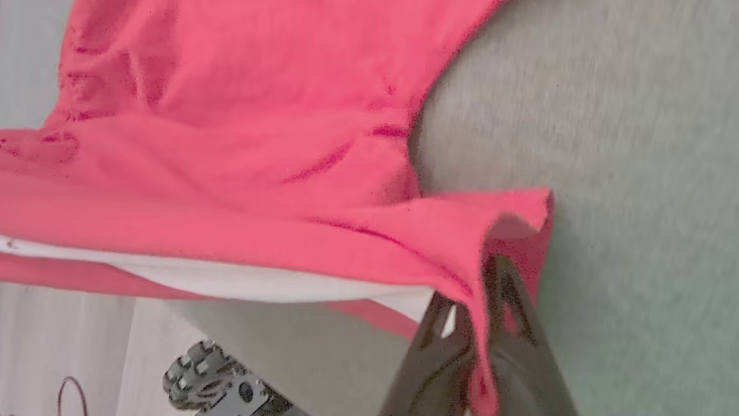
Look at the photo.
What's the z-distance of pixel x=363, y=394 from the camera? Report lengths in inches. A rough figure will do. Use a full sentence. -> Seen from the camera, pixel x=363, y=394 lies at a depth of 10 inches.
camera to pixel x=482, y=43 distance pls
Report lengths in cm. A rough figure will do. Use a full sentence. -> The depth of pixel x=482, y=43 is 20 centimeters.
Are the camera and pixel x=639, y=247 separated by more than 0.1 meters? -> Yes
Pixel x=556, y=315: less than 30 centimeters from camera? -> Yes
